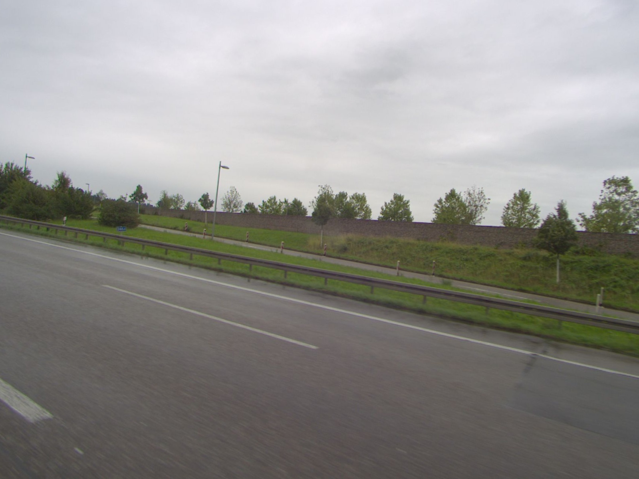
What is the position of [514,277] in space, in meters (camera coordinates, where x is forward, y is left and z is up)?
(28.38, -14.36, -2.67)

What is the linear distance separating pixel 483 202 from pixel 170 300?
116 feet

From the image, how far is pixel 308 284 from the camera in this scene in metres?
14.8

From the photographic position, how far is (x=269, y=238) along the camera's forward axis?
46.6 m

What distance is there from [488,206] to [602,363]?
32765mm

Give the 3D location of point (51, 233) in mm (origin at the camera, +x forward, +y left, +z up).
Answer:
(27437, 18054, 384)

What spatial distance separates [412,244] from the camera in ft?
124

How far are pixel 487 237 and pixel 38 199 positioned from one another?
40.0m

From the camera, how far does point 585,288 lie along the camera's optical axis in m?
25.3

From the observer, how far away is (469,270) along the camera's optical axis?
30.7m

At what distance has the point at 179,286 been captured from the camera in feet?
35.3

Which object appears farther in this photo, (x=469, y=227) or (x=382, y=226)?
(x=382, y=226)

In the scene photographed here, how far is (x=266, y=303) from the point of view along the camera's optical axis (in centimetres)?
995

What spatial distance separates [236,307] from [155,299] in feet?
5.48

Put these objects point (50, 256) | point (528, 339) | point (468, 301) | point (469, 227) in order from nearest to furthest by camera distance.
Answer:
point (528, 339)
point (468, 301)
point (50, 256)
point (469, 227)

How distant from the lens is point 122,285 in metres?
9.78

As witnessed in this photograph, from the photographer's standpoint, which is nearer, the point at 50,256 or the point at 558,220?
the point at 50,256

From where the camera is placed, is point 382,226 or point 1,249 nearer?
point 1,249

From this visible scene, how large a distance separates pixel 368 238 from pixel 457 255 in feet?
33.6

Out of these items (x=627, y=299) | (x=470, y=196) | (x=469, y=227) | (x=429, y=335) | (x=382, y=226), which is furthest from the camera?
(x=382, y=226)

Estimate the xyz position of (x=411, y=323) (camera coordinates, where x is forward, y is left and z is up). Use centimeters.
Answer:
(962, -228, -200)

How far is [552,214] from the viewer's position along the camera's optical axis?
26.4m

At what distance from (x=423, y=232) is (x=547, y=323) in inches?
1138
